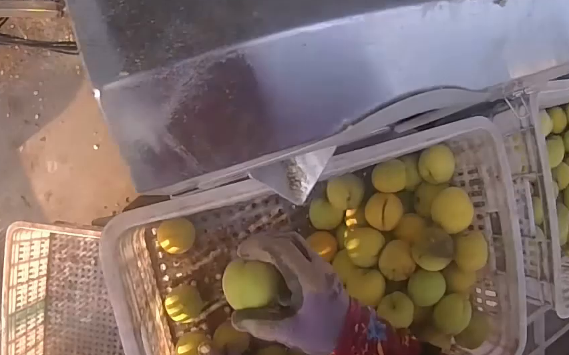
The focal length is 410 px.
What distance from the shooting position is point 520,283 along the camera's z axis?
0.491 metres

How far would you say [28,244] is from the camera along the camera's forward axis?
93.8 centimetres

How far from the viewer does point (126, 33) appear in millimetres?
120

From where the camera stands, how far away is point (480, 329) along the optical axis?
0.574 meters

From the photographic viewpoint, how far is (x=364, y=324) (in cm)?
36.8

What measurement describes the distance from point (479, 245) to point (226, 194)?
385 millimetres

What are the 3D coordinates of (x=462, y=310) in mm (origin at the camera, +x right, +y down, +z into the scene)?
(265, 179, 530)

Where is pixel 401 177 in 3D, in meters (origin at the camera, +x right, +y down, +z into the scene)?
(0.178, -0.002, 0.605)

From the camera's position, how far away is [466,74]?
6.99 inches

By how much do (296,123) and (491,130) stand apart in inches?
17.55

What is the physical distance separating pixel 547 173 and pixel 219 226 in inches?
21.07

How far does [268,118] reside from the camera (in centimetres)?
15.2

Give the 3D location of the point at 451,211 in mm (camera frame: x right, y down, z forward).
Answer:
(241, 44, 551)

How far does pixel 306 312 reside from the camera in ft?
1.183

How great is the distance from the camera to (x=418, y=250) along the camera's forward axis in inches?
21.23

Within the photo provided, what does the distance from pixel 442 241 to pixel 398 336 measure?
0.634ft
